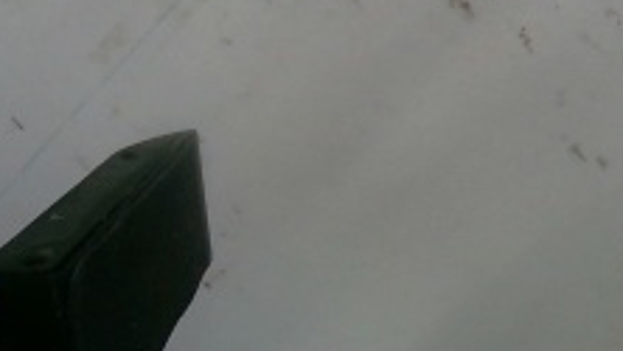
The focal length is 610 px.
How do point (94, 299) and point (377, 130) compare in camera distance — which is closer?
point (94, 299)

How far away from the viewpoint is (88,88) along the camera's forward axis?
0.22m

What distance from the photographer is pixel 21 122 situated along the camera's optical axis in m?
0.23

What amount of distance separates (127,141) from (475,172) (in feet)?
0.41

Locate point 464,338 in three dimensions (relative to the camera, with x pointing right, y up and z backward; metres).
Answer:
(0.059, -0.062, -0.232)

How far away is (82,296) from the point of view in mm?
66

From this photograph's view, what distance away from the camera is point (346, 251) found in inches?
8.98

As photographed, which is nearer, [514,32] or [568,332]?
[514,32]

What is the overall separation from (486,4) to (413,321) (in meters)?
0.12

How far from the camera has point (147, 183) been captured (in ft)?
0.26

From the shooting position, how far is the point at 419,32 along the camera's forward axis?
20.3 centimetres

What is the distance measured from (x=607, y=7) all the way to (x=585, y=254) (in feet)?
0.29

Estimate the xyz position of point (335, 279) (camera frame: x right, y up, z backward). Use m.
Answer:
(0.010, -0.038, -0.232)

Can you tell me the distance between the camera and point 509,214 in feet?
0.71

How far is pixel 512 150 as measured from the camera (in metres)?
0.21

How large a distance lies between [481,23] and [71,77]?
0.472ft

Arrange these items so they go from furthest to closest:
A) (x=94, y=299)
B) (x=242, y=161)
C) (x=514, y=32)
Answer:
(x=242, y=161) > (x=514, y=32) > (x=94, y=299)

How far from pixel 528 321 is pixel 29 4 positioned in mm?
212

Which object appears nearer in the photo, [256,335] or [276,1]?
[276,1]

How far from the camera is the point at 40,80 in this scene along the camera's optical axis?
0.741 ft

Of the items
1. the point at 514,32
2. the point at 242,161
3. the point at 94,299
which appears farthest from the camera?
the point at 242,161

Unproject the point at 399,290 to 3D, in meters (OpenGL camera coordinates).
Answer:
(0.034, -0.043, -0.230)

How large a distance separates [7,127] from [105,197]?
0.18 metres
